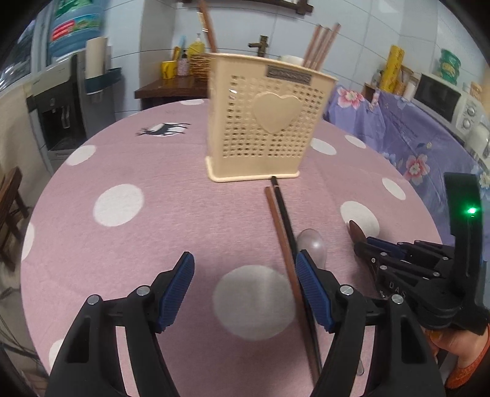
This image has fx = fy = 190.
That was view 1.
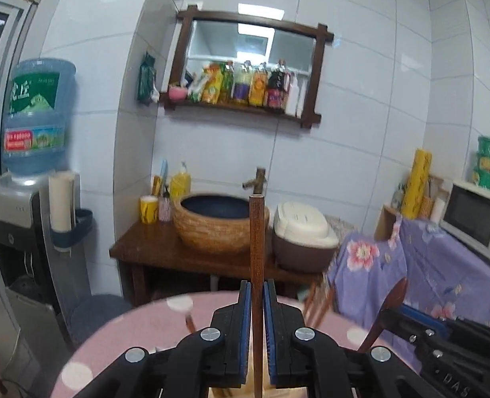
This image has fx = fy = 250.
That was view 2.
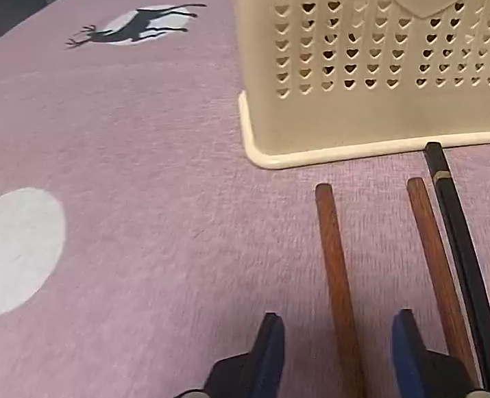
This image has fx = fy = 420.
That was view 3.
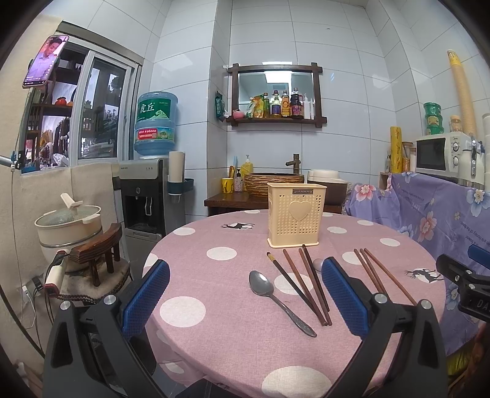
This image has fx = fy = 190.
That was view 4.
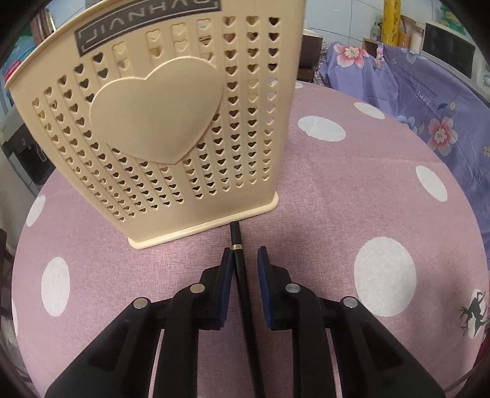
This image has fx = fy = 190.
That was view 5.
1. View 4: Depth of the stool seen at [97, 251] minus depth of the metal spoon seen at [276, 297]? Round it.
Approx. 10 centimeters.
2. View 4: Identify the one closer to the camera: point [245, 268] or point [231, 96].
Point [245, 268].
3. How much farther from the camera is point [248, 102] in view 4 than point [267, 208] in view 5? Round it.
124 centimeters.
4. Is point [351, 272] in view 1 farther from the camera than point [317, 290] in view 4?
No.
